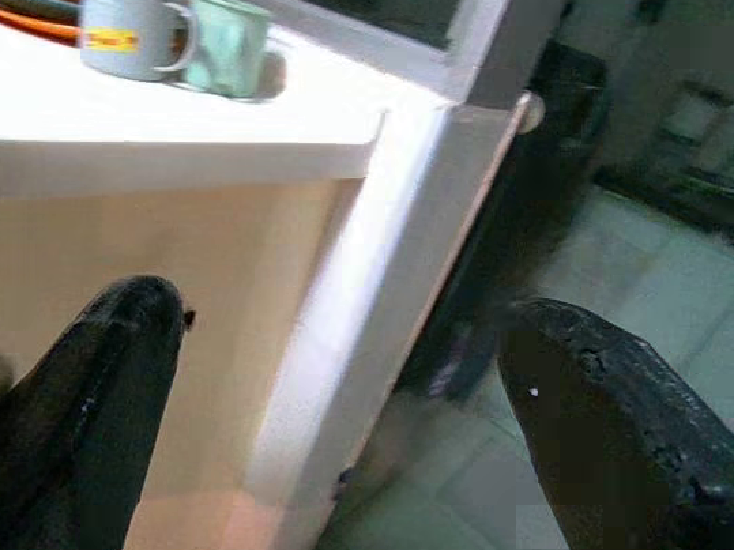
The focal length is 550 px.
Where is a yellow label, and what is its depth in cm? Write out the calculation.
Position in the image: (105, 40)
Edge pixels: (85, 38), (136, 41)
Span in pixels = sqrt((136 - 85)**2 + (41 - 38)**2) = 51 px
Real span ~ 4.0 cm
Distance from the camera = focal length * real span / span in pixels = 550 * 4.0 / 51 = 43.1 cm
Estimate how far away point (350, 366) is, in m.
0.59
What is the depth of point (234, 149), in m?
0.39
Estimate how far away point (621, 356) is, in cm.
7.2
